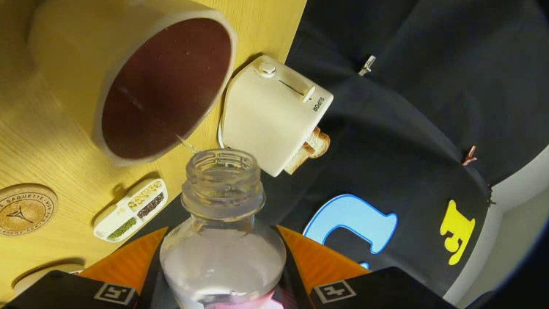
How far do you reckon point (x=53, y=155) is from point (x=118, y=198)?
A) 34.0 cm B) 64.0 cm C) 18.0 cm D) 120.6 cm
C)

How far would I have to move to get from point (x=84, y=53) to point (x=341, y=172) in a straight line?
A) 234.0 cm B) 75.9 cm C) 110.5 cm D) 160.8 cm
B)

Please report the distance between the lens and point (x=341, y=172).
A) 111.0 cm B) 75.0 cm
B)

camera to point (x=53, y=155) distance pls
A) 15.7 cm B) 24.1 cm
A)

